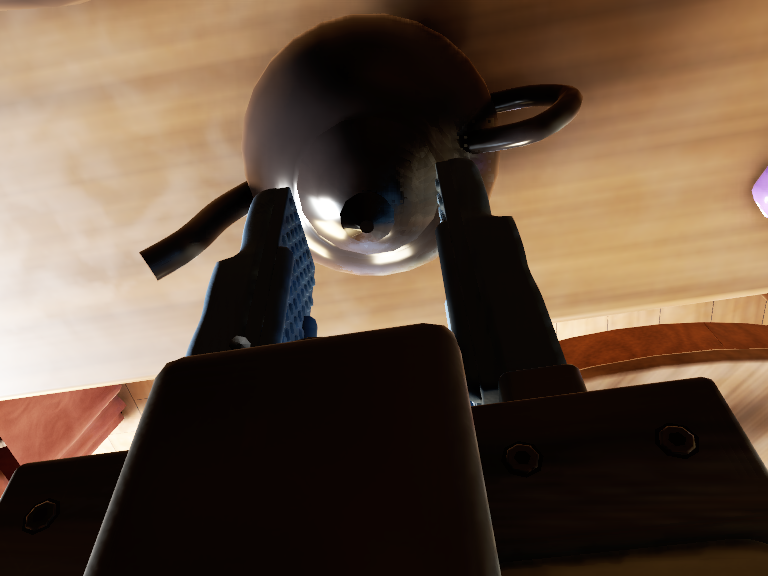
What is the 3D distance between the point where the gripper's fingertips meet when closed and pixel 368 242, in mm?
19

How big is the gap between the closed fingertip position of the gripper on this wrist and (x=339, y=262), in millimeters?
40

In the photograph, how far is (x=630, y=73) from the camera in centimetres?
22.3

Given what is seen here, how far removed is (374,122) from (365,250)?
0.04 metres

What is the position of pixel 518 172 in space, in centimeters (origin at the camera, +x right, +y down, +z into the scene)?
(5.7, -4.9, 24.3)

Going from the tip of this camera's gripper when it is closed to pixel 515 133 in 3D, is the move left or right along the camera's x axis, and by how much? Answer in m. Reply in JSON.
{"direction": "right", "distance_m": 0.042}

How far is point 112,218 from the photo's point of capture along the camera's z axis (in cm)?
25.4

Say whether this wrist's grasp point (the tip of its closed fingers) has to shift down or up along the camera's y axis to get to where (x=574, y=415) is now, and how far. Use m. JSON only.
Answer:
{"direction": "down", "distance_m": 0.035}

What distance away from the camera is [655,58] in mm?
220

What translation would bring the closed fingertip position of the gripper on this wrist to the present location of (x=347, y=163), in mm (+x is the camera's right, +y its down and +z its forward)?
(-7, -16, 5)

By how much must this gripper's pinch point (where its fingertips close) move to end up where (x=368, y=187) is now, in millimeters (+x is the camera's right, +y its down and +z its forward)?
(-1, -9, 5)

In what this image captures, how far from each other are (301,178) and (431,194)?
0.130ft

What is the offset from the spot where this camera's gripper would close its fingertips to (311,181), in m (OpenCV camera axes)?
(-0.018, -0.012, 0.012)

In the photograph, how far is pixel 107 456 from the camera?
0.08 m

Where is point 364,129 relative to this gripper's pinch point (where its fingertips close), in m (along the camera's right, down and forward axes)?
(-0.002, -0.026, 0.007)

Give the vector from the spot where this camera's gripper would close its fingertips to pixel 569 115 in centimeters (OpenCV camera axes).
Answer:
(5.9, -3.2, 1.2)

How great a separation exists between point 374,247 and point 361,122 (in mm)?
38

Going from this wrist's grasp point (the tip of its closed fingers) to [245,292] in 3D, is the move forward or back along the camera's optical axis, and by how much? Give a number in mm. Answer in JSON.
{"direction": "back", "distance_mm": 41}

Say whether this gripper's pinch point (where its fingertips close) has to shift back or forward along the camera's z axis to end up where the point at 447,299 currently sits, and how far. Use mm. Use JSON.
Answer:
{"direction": "back", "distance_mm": 48}

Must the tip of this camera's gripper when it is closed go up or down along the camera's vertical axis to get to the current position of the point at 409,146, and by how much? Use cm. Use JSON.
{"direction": "up", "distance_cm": 2.2}
